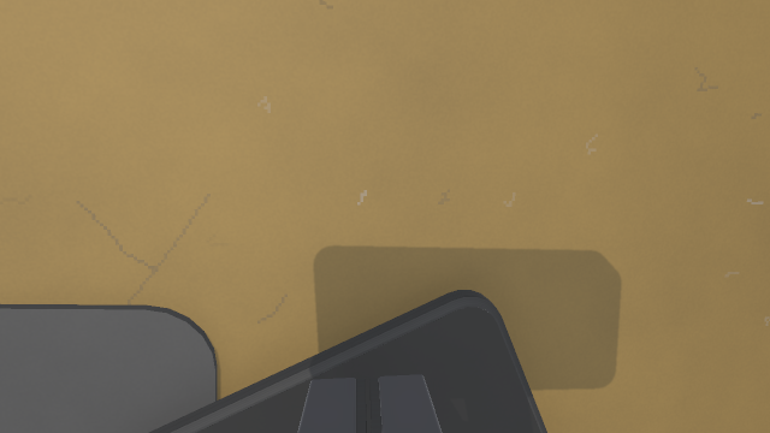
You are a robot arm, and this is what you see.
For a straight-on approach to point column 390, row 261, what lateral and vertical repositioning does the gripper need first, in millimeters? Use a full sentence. The in-plane displacement between the gripper axis and point column 390, row 261 amounts to 6 mm right and 22 mm up.
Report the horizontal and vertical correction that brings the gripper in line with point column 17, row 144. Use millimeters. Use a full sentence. In its own frame, the gripper should go toward point column 17, row 144 by 75 mm left and 53 mm up.
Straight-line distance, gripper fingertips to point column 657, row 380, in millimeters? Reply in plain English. Straight-line range from the fingertips to point column 657, row 380: 95 mm.
